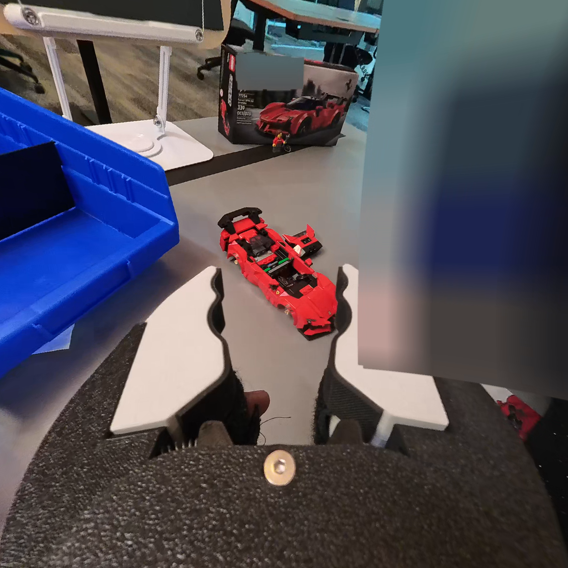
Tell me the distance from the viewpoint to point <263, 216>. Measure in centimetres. 40
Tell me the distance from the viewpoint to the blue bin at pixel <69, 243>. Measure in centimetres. 28
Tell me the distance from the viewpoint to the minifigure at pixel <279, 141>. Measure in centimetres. 53
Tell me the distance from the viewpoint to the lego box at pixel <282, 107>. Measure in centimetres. 52
